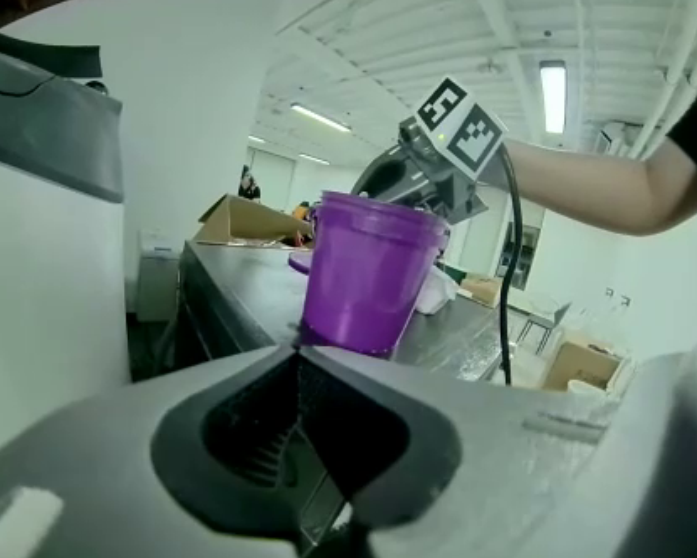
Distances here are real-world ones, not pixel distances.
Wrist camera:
Could you work out the distance between the spot at <214, 44> and the spot at <62, 320>? No need to be exact. Around 1552 mm.
Could you work out the distance between the spot at <356, 51> and the spot at <172, 204>? No need to be exact. Around 2339 mm.
Could you work out the distance between the spot at <402, 274> and the spot at <385, 271>? No need to be exact. Around 19 mm.
nearer the camera? the spot at <402, 274> or the spot at <195, 316> The spot at <402, 274> is nearer the lens.
